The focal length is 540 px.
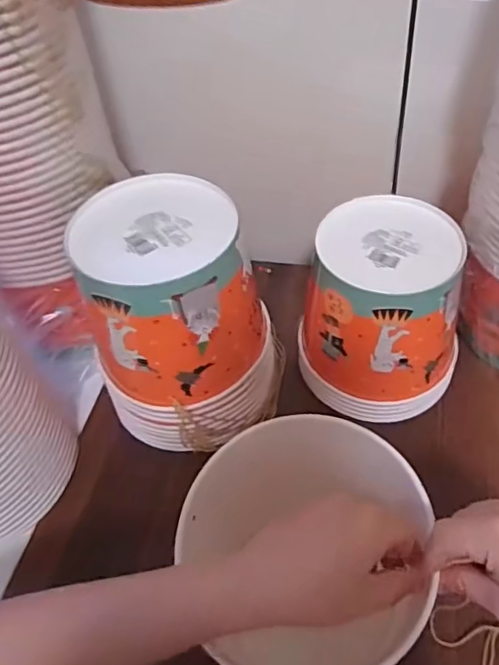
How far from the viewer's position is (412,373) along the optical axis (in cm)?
48.2

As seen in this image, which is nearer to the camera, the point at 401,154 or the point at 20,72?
the point at 20,72

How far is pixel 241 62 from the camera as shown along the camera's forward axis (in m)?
0.58

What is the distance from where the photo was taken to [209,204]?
43.7 centimetres

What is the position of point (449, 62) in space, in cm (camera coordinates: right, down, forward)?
(18.3, -24.5, 46.2)

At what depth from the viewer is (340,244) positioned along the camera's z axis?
0.47 metres

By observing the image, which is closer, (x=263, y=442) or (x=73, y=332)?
(x=263, y=442)

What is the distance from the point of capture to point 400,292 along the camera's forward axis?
42.6 cm

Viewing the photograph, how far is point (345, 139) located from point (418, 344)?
30.9 centimetres

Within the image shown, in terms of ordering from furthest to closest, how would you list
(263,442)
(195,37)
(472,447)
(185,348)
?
(195,37) → (472,447) → (185,348) → (263,442)

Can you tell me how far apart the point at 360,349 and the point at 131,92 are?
0.36m

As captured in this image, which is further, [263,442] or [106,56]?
[106,56]

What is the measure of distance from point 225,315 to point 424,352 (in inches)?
7.11

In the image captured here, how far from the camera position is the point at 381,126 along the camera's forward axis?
0.63m

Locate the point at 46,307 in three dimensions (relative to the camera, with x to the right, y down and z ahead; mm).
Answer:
(-179, -25, 520)

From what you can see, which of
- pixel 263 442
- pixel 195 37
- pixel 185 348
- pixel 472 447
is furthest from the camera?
pixel 195 37

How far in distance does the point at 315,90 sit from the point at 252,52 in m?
0.09

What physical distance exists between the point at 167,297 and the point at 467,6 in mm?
347

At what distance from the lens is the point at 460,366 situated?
55.3 cm

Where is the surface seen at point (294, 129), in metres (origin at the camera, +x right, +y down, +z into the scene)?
(0.059, -0.244, 0.638)

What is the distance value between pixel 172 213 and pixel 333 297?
14.8 cm

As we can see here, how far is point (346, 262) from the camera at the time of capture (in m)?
0.45

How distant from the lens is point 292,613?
279 mm
